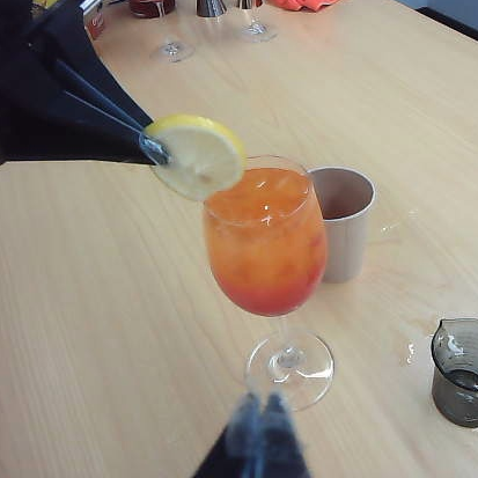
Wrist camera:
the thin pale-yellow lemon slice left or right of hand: Left.
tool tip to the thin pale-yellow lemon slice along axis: 0.18m.
